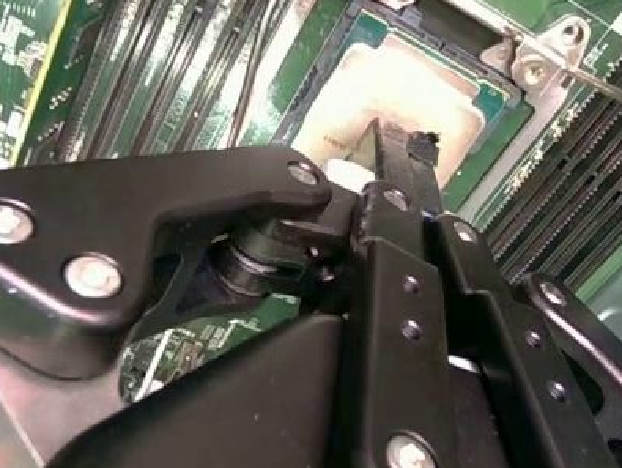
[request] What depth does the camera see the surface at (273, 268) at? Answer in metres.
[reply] roughly 0.112 metres
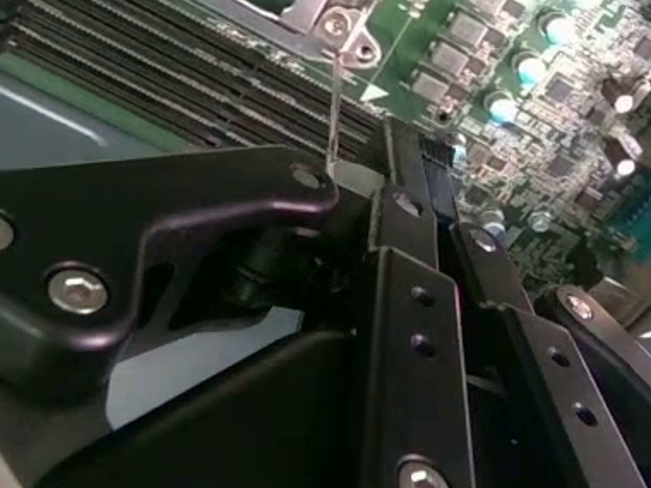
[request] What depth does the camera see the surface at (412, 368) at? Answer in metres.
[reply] roughly 0.079 metres
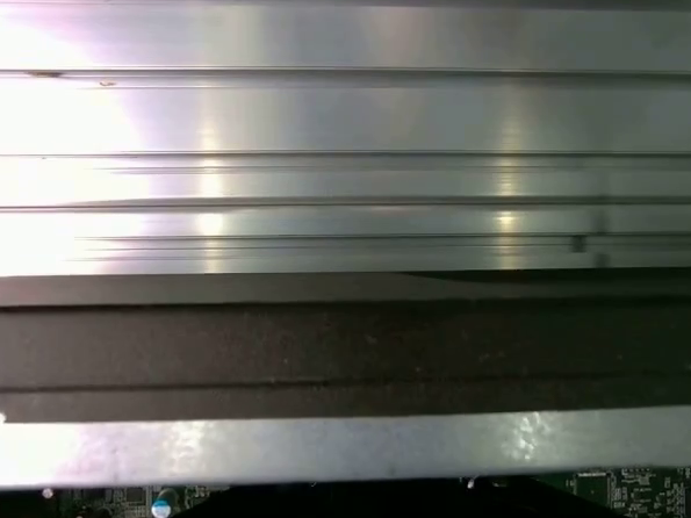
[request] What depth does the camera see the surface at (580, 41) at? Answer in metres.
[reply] roughly 0.216 metres
